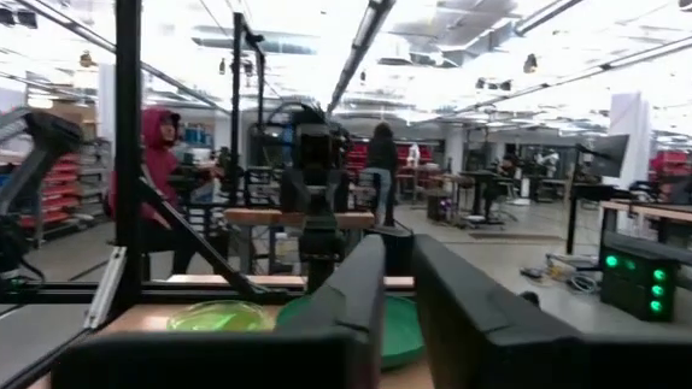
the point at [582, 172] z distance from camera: 3.5 meters.
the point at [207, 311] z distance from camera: 0.7 meters.
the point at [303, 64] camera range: 5.0 meters.
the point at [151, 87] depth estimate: 5.0 meters.
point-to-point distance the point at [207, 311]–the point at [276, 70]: 4.7 meters.
